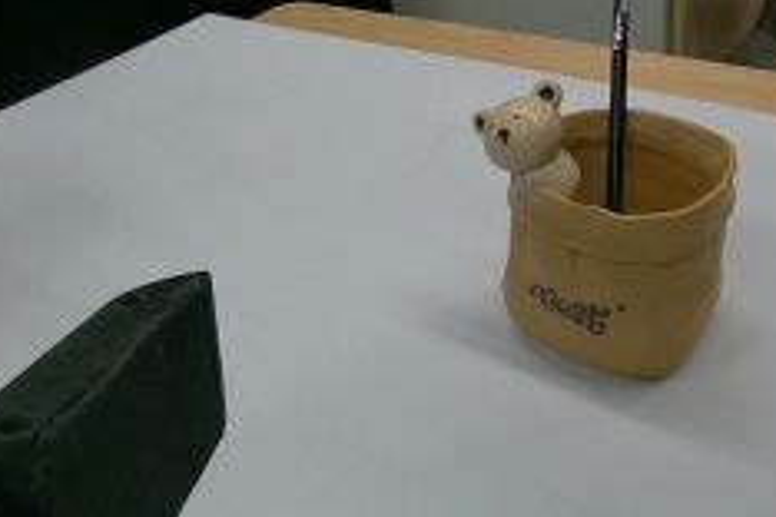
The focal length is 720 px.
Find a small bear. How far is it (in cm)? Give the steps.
Pixel: (518, 124)
Edges: (517, 99), (535, 187)
Size in pixels = sqrt((535 - 517)^2 + (187 - 99)^2) = 90 px
Physical size: about 2.9 cm
Depth = focal length * physical size / size in pixels = 720 * 2.9 / 90 = 23.2 cm
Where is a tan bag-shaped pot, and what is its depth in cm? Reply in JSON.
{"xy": [611, 283], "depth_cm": 24.2}
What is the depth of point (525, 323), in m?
0.28
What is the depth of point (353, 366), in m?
0.29
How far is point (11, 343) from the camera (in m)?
0.33
